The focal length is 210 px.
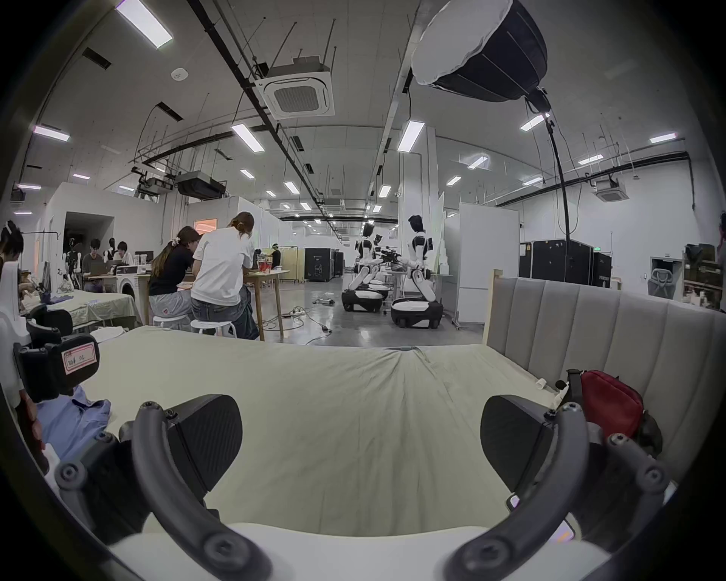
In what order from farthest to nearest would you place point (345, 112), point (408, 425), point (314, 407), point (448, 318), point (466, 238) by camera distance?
point (345, 112), point (448, 318), point (466, 238), point (314, 407), point (408, 425)

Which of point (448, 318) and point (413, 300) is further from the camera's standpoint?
point (448, 318)

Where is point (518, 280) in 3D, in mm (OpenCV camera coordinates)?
(636, -42, 731)

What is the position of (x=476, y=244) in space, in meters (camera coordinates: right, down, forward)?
(1.571, -0.635, 2.678)

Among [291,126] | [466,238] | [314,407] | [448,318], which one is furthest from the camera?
[291,126]

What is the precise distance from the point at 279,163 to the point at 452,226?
19.552 ft

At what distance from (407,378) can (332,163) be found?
299.44 inches

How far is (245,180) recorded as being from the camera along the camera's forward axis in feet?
20.68

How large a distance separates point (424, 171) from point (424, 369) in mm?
6033

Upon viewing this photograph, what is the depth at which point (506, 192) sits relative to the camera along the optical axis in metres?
6.15

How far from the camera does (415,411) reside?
19.44 inches

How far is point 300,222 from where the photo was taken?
740.0 centimetres

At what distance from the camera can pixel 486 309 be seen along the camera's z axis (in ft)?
9.13

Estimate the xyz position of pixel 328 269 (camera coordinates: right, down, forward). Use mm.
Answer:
(-1238, -758, 7450)

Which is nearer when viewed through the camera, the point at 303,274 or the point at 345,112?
the point at 345,112

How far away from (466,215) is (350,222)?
17.497 feet

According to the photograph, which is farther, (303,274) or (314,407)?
(303,274)

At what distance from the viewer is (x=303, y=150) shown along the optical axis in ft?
19.38

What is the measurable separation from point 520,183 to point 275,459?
9085 millimetres

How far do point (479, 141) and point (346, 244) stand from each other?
573.0 cm

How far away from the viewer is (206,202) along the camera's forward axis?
18.118ft

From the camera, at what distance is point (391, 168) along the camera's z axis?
612.9 centimetres

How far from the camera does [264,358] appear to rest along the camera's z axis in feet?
2.48
